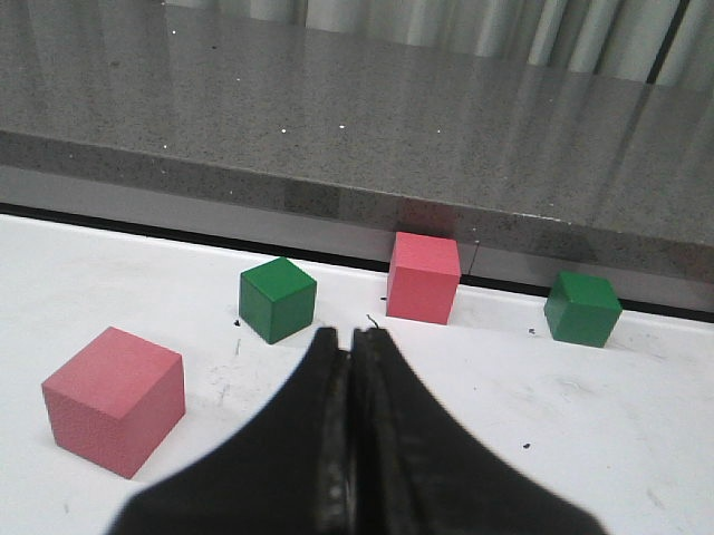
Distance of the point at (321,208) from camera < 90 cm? yes
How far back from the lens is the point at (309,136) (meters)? 0.613 m, roughly.
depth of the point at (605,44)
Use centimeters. Somewhere near 105.8 cm.
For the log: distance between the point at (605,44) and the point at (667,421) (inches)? Around 32.7 in, point to point.
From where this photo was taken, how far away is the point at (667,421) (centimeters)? 45.7 cm from the camera.
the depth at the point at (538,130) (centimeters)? The point at (538,130) sits about 72.9 cm away.
